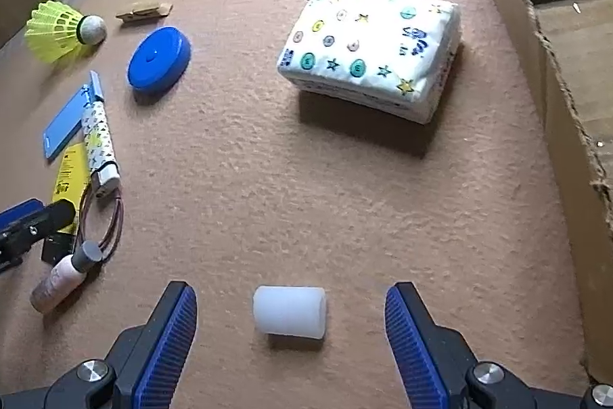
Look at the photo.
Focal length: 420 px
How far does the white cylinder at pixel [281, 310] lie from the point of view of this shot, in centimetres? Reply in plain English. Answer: The distance between the lens and the white cylinder at pixel [281, 310] is 17 cm.
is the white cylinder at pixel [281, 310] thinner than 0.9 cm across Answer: no
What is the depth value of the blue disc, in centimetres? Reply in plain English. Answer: Measured from the camera, the blue disc is 26 cm away.
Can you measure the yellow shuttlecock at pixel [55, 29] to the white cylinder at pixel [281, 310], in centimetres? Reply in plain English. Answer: Going straight from the yellow shuttlecock at pixel [55, 29] to the white cylinder at pixel [281, 310] covers 32 cm.
